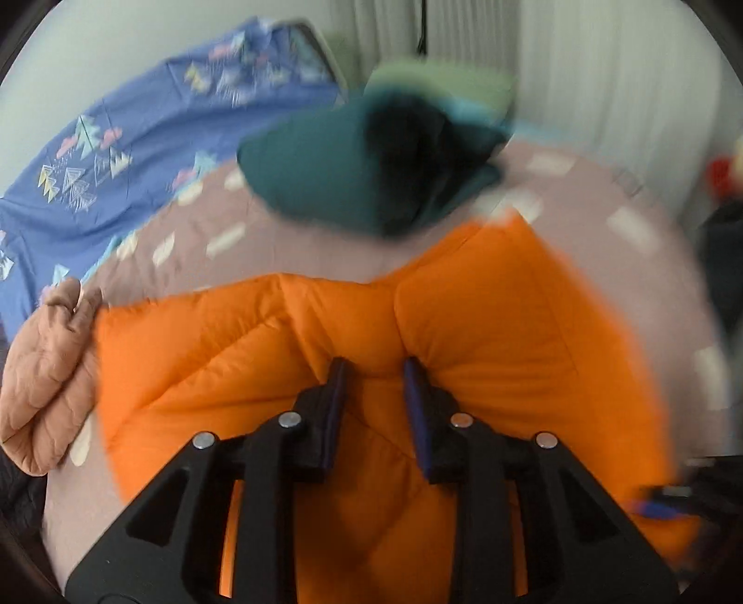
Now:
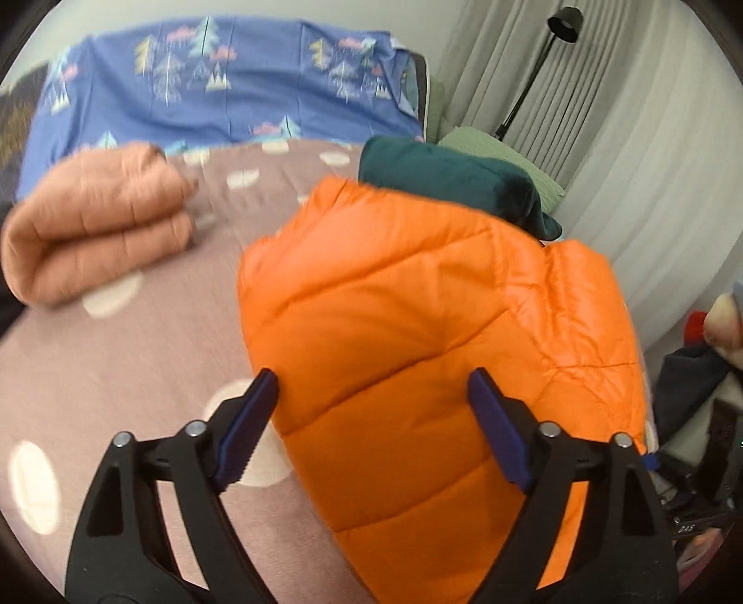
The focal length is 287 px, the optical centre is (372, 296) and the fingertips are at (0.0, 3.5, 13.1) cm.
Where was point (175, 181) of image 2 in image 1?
[64, 338]
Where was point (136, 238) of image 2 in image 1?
[70, 392]
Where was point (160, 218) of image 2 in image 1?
[76, 366]
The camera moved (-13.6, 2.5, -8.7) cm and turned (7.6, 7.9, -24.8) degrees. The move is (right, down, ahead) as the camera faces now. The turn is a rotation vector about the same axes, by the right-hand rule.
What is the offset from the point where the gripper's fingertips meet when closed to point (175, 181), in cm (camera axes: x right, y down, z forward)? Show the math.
In image 1: (64, 338)
Lens distortion: too large to triangulate
Estimated depth ≈ 19.6 cm
Right of the camera ≈ -17.6 cm
Down from the camera ≈ -10.3 cm
From the fingertips = (right, down, depth) - fingertips = (-17.6, -10.3, 19.6) - (0.0, 3.5, 13.1) = (-17.6, -13.8, 6.5) cm
Between the fingers? no
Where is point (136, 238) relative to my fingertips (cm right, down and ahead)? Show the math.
In image 1: (70, 392)
Lens distortion: too large to triangulate
Estimated depth ≈ 18.9 cm
Right of the camera ≈ -21.3 cm
Down from the camera ≈ -5.2 cm
From the fingertips = (right, down, depth) - fingertips = (-21.3, -5.2, 18.9) - (0.0, 3.5, 13.1) = (-21.3, -8.7, 5.8) cm
Between the fingers? no
